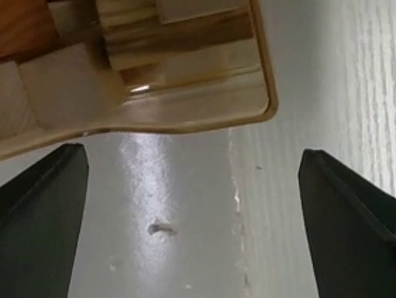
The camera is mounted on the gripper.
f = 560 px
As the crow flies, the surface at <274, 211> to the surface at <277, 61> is seven centimetres.
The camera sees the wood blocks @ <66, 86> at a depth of twenty-one centimetres.
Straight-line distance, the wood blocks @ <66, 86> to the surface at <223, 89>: seven centimetres.
